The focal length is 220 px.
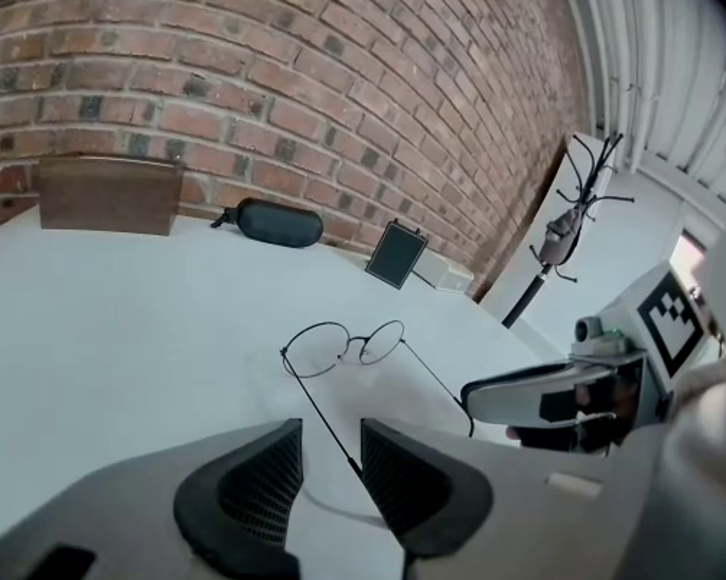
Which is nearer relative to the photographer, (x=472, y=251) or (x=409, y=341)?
(x=409, y=341)

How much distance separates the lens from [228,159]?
0.327 metres

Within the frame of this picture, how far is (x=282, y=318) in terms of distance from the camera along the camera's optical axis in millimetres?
216

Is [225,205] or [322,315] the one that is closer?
[322,315]

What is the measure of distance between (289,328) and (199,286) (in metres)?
0.108

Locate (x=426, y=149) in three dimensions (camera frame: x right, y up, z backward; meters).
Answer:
(0.183, 0.392, -0.562)

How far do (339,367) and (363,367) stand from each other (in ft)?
0.091

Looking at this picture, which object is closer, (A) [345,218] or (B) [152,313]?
(B) [152,313]

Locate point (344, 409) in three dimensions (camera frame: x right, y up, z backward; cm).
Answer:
(-1.3, -9.5, -15.8)

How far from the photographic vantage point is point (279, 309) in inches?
8.88

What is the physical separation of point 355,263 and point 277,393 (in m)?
0.395

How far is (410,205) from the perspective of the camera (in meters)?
0.649

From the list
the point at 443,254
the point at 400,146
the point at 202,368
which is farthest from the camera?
the point at 443,254

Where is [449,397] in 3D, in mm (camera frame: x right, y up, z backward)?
(107, -127, -239)

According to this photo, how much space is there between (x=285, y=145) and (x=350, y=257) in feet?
0.927

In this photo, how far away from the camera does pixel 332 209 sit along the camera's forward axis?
1.684ft

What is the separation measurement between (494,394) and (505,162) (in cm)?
103.9

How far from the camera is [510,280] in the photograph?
1.235m

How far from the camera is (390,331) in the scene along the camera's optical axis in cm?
30.5

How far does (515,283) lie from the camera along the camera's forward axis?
120.4 centimetres

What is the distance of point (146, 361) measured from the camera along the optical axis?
101mm

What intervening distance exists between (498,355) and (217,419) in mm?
539

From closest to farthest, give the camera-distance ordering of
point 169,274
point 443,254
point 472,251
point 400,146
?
1. point 169,274
2. point 400,146
3. point 443,254
4. point 472,251
